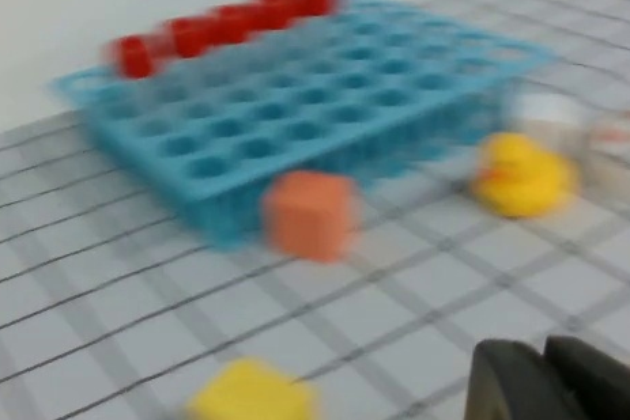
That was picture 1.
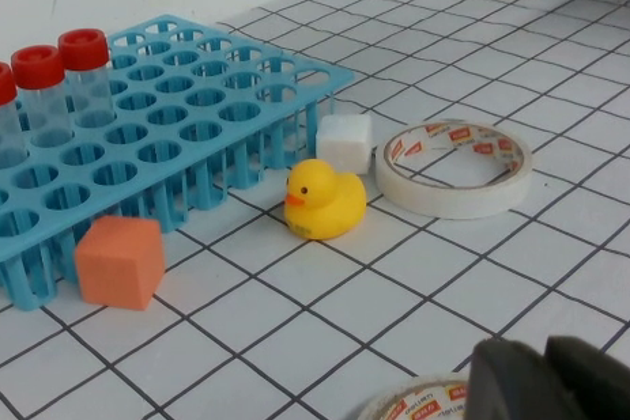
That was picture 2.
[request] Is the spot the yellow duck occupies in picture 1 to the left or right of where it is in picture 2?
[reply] right
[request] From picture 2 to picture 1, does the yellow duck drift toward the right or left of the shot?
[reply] right
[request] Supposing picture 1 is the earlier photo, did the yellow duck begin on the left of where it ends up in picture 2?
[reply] no
